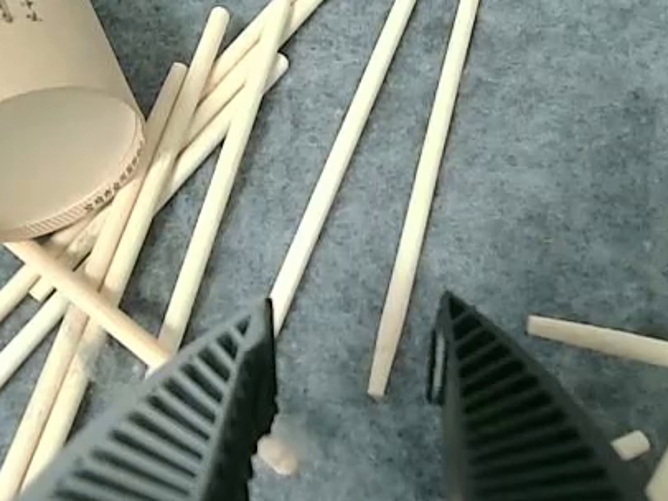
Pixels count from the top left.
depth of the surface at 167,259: 19.6 cm.
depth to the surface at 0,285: 19.9 cm.
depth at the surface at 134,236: 19.1 cm.
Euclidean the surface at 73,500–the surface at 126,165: 11.4 cm.
